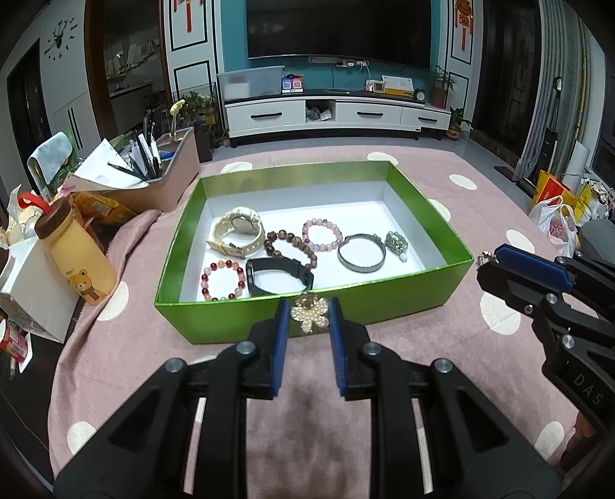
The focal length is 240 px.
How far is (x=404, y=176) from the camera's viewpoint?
0.287 m

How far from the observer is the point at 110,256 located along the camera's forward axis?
0.275 meters

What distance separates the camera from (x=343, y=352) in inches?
3.19

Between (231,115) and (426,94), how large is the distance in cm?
193.3

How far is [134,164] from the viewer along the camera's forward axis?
292 mm

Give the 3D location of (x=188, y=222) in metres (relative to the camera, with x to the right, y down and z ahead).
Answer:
(-0.136, -0.024, 0.246)

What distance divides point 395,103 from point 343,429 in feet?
7.024

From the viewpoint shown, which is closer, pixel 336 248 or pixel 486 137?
pixel 336 248

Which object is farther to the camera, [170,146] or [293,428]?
[170,146]

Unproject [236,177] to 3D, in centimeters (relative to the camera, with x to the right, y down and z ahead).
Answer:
(-9.7, -9.0, 30.6)

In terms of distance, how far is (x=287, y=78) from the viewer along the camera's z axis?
150.7 centimetres

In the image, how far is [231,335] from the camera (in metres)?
0.193

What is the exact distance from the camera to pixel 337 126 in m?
1.754

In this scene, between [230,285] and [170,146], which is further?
[170,146]

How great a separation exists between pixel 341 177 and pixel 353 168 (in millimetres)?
22

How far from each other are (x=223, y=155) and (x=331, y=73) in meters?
1.197

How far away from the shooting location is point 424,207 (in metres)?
0.253

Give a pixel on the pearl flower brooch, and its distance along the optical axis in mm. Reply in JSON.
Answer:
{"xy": [309, 316], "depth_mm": 116}
